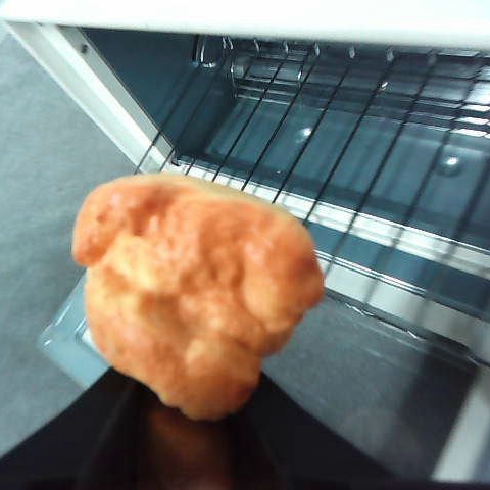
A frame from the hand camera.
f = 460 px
**Planning a pinch grasp: is the bread at (203, 278) narrower than the 27 mm finger gap? Return a boolean.**
false

**I'm wondering how far the bread at (203, 278) is from the oven at (393, 354).**
about 229 mm

